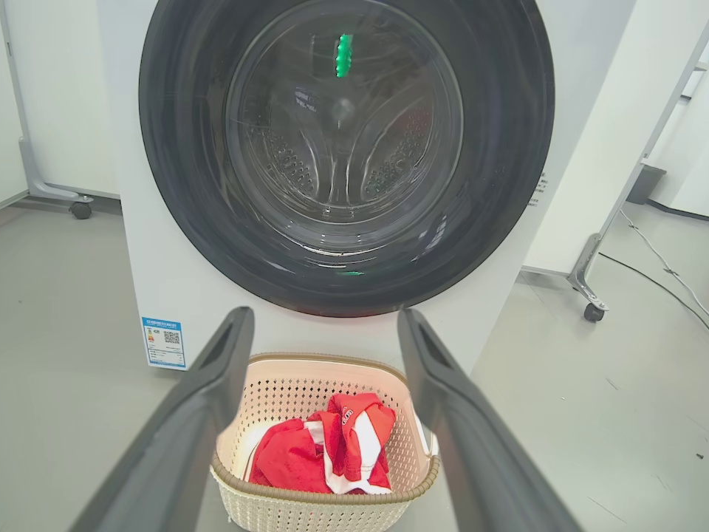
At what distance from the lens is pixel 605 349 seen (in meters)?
1.046

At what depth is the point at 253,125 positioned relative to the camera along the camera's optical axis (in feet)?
1.601

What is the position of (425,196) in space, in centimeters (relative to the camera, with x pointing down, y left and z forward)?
(-9.5, -9.8, 51.1)

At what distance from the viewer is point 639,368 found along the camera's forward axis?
99.1 cm

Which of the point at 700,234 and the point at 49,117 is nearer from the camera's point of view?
the point at 49,117

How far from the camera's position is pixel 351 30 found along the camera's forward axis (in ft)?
1.420

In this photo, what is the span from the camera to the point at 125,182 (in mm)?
492

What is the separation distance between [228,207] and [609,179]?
111.4 centimetres

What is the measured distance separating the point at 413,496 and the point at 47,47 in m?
1.381

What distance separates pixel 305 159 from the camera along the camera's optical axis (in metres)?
0.518

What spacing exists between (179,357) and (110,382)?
14.2cm

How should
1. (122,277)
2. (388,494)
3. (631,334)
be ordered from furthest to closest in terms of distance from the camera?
(631,334), (122,277), (388,494)

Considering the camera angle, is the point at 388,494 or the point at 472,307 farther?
the point at 472,307

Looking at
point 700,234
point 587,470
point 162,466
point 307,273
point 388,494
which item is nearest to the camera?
point 162,466

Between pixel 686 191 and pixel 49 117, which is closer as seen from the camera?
pixel 49 117

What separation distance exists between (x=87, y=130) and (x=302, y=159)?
95.7 centimetres

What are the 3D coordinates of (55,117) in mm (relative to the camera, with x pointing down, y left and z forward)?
(-453, 905, 1040)

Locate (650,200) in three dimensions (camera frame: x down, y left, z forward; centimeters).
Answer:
(-53.0, -240.3, 304.1)

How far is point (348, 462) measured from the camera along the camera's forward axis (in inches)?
18.03

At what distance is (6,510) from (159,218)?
1.442 ft

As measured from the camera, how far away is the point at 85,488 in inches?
18.09

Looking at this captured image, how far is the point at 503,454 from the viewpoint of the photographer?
2.46 inches

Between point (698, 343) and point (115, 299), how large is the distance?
172.9 cm
